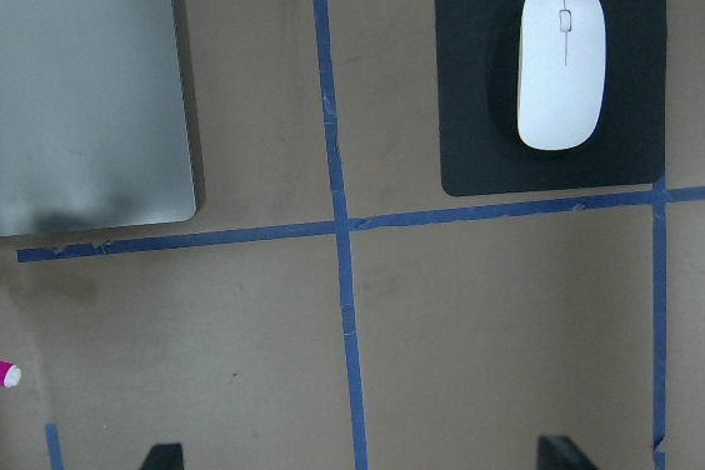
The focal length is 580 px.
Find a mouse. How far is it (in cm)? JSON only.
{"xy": [563, 25], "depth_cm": 39.3}
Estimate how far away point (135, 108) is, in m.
0.421
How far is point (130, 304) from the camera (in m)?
0.451
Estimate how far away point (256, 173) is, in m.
0.434
